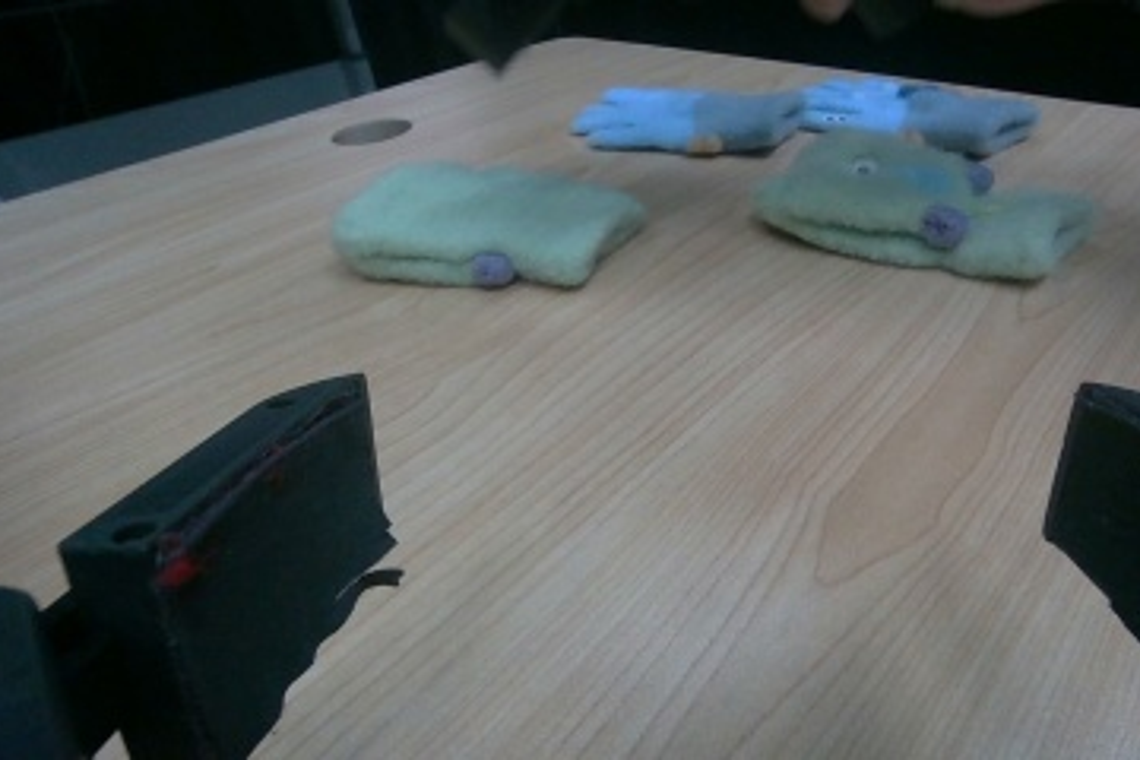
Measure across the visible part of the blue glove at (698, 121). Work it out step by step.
Actual span ≈ 12.7 cm
Edges: (574, 121), (799, 121)
Span in pixels = 799 - 574 = 225 px
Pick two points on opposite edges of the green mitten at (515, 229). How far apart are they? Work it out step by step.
Actual span ≈ 11.0 cm
Edges: (341, 215), (625, 239)
Span in pixels = sqrt((625 - 341)^2 + (239 - 215)^2) = 285 px
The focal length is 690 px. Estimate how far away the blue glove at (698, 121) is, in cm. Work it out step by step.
Distance from the camera = focal length * actual span / span in pixels = 690 * 12.7 / 225 = 38.9 cm
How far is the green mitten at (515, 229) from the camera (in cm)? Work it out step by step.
Distance from the camera = focal length * actual span / span in pixels = 690 * 11.0 / 285 = 26.6 cm
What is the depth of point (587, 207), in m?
0.270
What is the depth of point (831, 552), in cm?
15.6
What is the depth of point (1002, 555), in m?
0.153
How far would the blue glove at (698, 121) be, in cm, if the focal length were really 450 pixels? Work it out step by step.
Distance from the camera = focal length * actual span / span in pixels = 450 * 12.7 / 225 = 25.4 cm
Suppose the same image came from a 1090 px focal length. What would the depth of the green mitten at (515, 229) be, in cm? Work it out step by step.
Distance from the camera = focal length * actual span / span in pixels = 1090 * 11.0 / 285 = 42.1 cm
